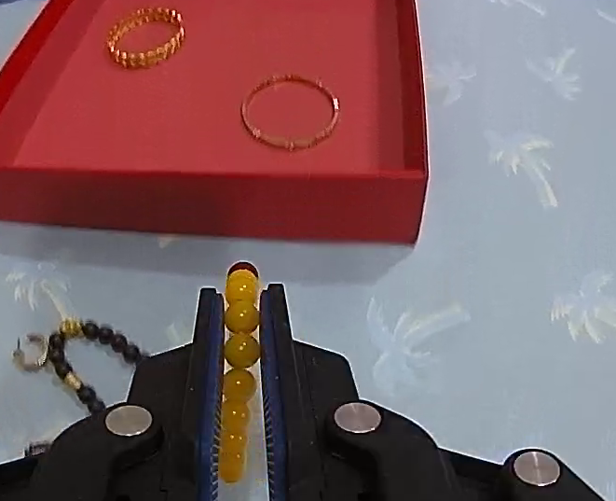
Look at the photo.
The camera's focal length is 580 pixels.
Q1. which of the red tray at (x=184, y=206) and the spot at pixel (x=4, y=4) does the camera see from farther away
A1. the spot at pixel (x=4, y=4)

Q2. camera to the spot at pixel (x=130, y=314) distance pls
Use inches.
A2. approx. 10.2 inches

Q3. At what distance from the camera does the spot at pixel (x=536, y=47) appear? Use inches.
A3. approx. 13.6 inches

Q4. I'd like the distance from the camera to the spot at pixel (x=301, y=138). Use inches.
A4. approx. 12.4 inches

